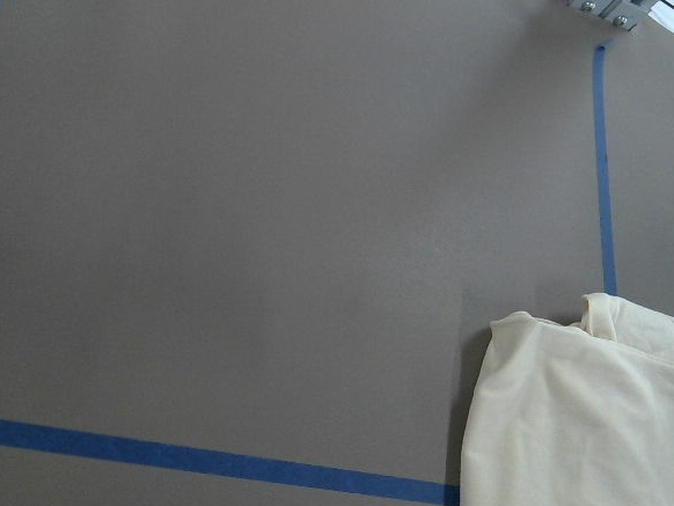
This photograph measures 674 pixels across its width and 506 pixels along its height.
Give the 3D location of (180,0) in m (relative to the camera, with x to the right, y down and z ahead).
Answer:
(-0.092, -0.148, 0.318)

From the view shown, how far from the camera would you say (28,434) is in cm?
22.5

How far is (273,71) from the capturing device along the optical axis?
0.323 meters

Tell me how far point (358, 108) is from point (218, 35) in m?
0.093

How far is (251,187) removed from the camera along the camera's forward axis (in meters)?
0.293

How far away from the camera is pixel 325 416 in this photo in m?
0.265

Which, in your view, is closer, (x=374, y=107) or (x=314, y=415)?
(x=314, y=415)

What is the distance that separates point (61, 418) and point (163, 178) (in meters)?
0.122

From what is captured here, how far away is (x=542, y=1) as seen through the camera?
1.379ft

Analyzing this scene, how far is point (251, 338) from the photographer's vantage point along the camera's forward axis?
0.266 metres

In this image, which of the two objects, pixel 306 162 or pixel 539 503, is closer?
pixel 539 503

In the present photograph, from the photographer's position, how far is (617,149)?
1.289ft

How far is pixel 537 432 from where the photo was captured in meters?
0.278

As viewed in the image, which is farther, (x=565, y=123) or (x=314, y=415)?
(x=565, y=123)

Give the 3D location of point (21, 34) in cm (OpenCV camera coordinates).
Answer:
(-16.4, -11.4, 28.2)

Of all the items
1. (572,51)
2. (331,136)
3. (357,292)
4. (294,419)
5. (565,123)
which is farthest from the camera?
(572,51)

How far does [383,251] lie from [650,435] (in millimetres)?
179

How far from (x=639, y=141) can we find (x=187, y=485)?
1.272 ft

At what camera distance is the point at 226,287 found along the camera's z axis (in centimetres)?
27.1

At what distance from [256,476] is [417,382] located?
0.095m

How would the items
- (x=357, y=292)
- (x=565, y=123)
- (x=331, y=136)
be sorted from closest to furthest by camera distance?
(x=357, y=292)
(x=331, y=136)
(x=565, y=123)

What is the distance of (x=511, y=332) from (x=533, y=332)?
0.012 m

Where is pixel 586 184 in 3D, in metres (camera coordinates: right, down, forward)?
(0.174, -0.048, 0.372)
